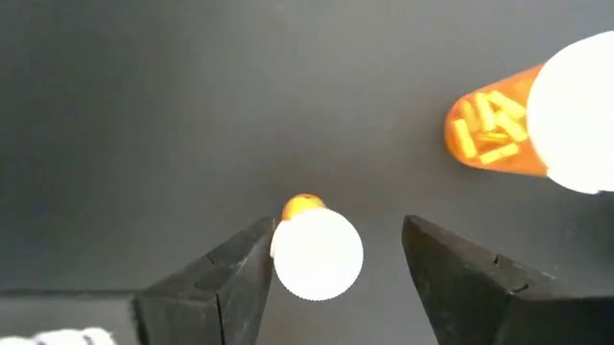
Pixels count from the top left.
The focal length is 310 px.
Q1. Give me the direct distance from the larger orange bottle at (499, 135) to the small orange bottle at (317, 253). A rough figure will do. Write numbers in words.
A1. eight centimetres

Q2. Work out whether the larger orange bottle at (499, 135) or the small orange bottle at (317, 253) is the more distant one.
A2. the larger orange bottle

Q3. Any idea how far the spot at (153, 126) is from the spot at (210, 283)? A rough figure will do. Write numbers in words.
A3. eleven centimetres

Q4. Give the depth of the spot at (307, 186) relative to the camera. A rough figure will do. Write numbers in words.
A4. fifteen centimetres

Q5. Quick one: depth of the spot at (153, 126)? A rough figure will do. Write numbers in words.
A5. fifteen centimetres

Q6. Next: the spot at (234, 69) or the spot at (210, 283), which is closer to the camera?
A6. the spot at (210, 283)

Q7. How far back from the lens is the spot at (65, 174)? A rough figure will do. Write numbers in words.
A7. fifteen centimetres

